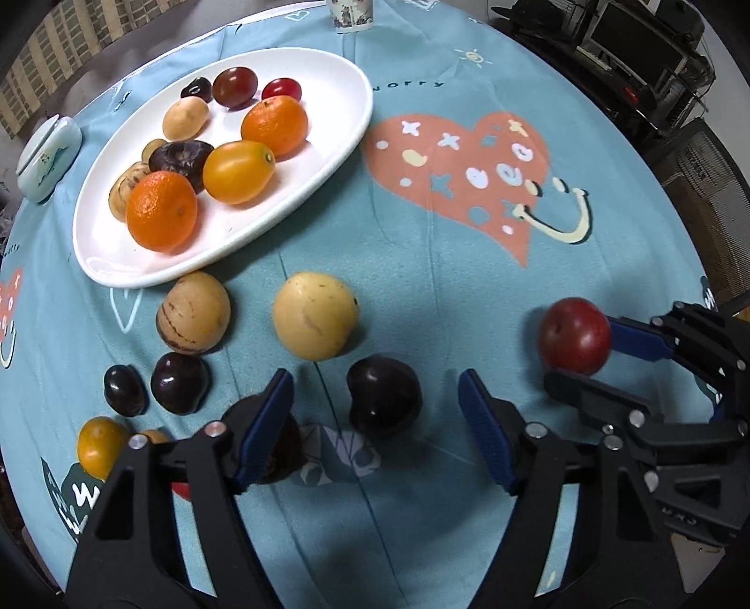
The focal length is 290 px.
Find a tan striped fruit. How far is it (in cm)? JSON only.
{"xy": [193, 311], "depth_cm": 10.6}
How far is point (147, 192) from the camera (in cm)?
10.9
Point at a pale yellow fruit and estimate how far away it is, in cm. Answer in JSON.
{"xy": [315, 321], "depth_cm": 10.9}
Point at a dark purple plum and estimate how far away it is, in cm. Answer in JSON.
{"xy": [383, 396], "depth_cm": 10.9}
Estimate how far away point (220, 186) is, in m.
0.129
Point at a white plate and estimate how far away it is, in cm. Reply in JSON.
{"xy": [327, 136], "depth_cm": 17.0}
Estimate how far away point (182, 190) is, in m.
0.122
